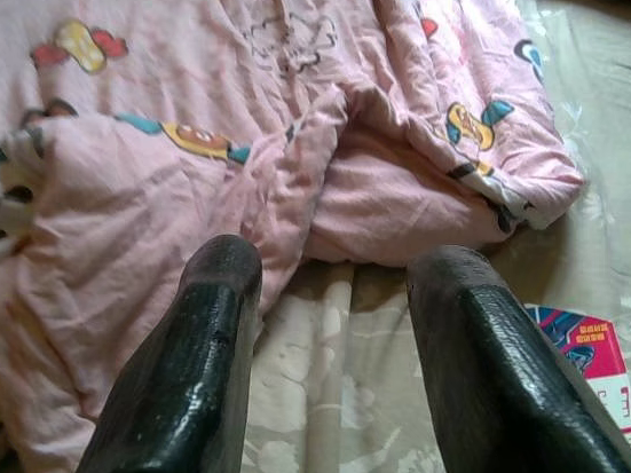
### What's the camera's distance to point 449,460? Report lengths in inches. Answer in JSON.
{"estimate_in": 3.1}

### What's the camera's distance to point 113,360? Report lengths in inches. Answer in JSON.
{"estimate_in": 11.7}

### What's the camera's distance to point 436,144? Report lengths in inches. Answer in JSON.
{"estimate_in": 16.6}

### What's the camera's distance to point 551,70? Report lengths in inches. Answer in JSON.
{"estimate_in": 27.9}

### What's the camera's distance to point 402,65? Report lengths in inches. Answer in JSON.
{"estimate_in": 23.5}

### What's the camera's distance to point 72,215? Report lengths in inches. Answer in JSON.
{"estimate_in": 11.4}

